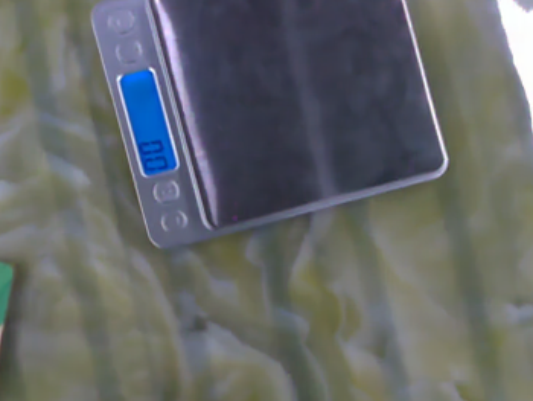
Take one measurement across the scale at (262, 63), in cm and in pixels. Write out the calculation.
Real size ≈ 12.7 cm
Opposite edges: (121, 129), (417, 50)
Apparent size = √((417 − 121)² + (129 − 50)²) = 306 px
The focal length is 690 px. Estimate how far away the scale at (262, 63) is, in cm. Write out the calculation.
Depth = focal length × real size ÷ apparent size = 690 × 12.7 ÷ 306 = 28.6 cm
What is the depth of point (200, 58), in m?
0.285
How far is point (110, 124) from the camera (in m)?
0.298
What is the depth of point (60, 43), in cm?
29.9
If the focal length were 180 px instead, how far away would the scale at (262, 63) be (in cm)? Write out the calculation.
Depth = focal length × real size ÷ apparent size = 180 × 12.7 ÷ 306 = 7.5 cm
